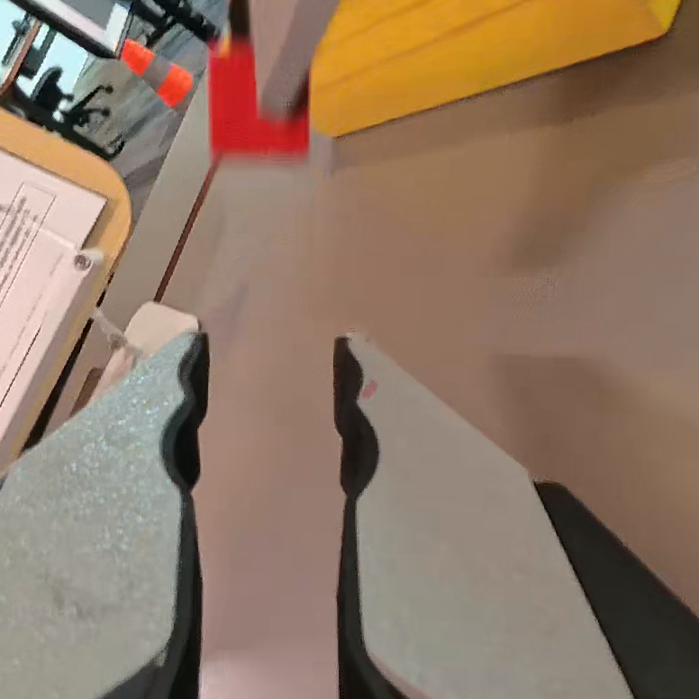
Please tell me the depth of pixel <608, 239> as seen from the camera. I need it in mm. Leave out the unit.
326
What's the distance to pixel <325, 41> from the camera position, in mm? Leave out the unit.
438
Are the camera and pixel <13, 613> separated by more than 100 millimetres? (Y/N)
N
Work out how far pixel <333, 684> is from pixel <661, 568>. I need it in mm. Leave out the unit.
152
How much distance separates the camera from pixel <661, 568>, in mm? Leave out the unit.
244
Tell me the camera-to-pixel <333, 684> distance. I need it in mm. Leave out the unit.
315
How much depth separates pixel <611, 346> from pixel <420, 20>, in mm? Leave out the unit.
94
